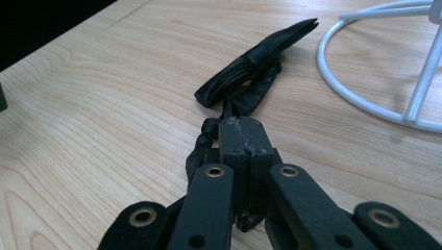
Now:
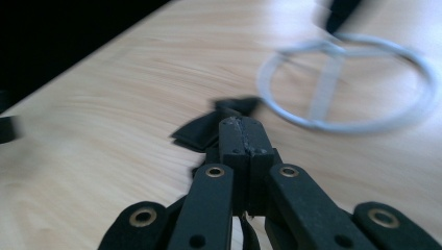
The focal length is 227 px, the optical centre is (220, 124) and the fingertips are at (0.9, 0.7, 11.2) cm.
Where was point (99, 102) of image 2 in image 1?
[107, 70]
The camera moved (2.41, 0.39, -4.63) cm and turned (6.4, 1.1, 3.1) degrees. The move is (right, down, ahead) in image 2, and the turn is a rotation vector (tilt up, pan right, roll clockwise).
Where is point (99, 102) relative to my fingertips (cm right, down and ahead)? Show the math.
Match in image 1: (107, 70)
Lens distortion: small
With the camera's turn undone = (107, 70) rotated by (-6.4, -1.1, -3.1) degrees = (102, 102)
Shift in x = 102 − 99 = 3 px, too small to triangulate
Depth ≈ 28.7 cm
Right of the camera = (x − centre x) × depth ÷ focal length = (99 − 220) × 28.7 ÷ 227 = -15.3 cm
Down from the camera = (y − centre y) × depth ÷ focal length = (102 − 124) × 28.7 ÷ 227 = -2.8 cm
Offset = (right, down, depth) − fingertips = (-15.3, -2.8, 28.7) − (0.9, 0.7, 11.2) = (-16.2, -3.5, 17.5) cm
Between the fingers? no
